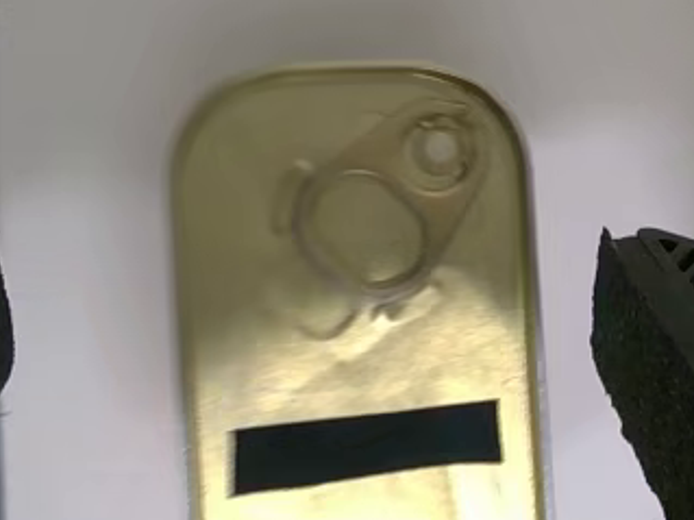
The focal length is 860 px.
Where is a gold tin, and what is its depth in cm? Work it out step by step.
Position in the image: (353, 199)
Opposite edges: (185, 403), (537, 384)
Size in the image = sqrt((537 - 185)**2 + (403 - 384)**2) = 353 px
Physical size ~ 7.3 cm
Distance = focal length * physical size / size in the image = 860 * 7.3 / 353 = 17.8 cm
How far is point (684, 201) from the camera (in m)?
0.189
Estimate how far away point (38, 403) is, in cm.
16.8
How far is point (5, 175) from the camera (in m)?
0.168
